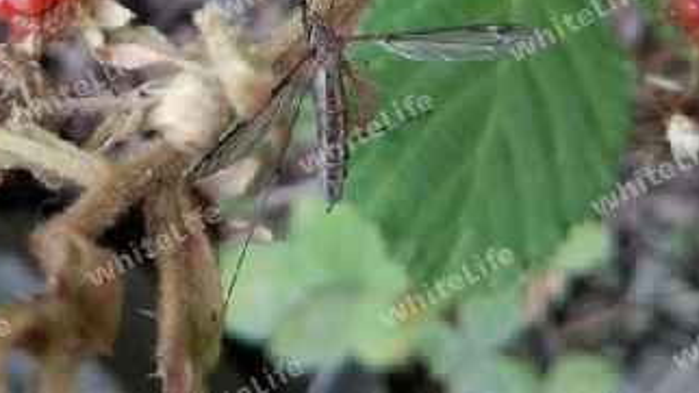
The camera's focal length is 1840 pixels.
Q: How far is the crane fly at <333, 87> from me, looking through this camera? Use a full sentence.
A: From the viewpoint of this photo, the crane fly at <333, 87> is 19.2 cm away.
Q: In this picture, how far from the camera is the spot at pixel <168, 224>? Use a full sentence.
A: The distance between the lens and the spot at pixel <168, 224> is 18.0 cm.
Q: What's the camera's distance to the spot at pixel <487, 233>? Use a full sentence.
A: The distance between the lens and the spot at pixel <487, 233> is 23.0 cm.
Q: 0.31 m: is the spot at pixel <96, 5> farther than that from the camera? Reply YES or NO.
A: NO
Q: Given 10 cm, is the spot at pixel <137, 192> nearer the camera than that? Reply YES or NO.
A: NO
